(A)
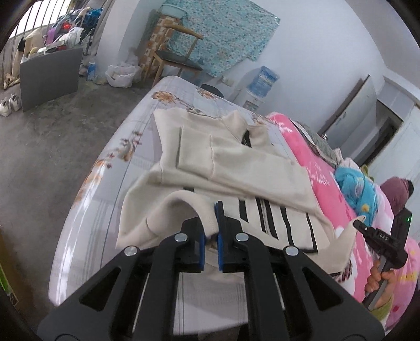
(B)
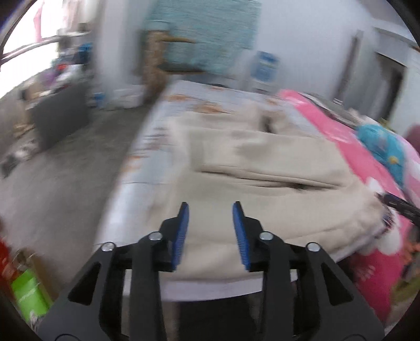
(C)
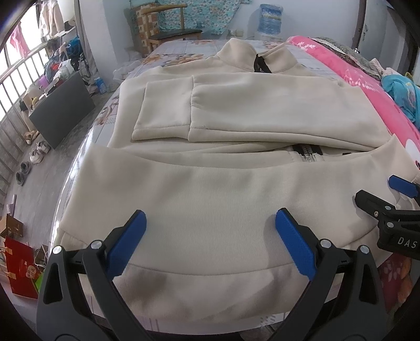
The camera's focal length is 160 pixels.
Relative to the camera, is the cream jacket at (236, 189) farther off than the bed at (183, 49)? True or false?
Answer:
false
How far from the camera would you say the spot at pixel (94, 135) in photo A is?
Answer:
The camera is 0.784 m from the spot at pixel (94, 135) in photo A.
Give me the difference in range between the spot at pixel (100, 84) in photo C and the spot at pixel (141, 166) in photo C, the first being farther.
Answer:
Looks like 1.053 m.
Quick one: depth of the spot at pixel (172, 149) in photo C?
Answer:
Looks like 0.151 m.
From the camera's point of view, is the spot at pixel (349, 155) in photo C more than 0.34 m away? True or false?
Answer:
false
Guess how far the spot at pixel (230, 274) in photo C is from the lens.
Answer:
Around 0.088 m.
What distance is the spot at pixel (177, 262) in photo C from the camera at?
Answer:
0.095 m.
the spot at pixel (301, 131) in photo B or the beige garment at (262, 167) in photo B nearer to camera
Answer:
Pretty sure it's the beige garment at (262, 167) in photo B.
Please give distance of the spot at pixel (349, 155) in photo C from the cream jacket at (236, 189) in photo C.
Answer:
Roughly 0.159 m.
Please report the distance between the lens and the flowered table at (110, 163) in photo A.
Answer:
Depth: 0.218 m.
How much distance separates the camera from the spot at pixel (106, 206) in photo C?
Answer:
The spot at pixel (106, 206) in photo C sits about 0.112 m away.
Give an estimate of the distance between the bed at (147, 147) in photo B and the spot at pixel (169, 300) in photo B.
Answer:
The distance is about 0.255 m.
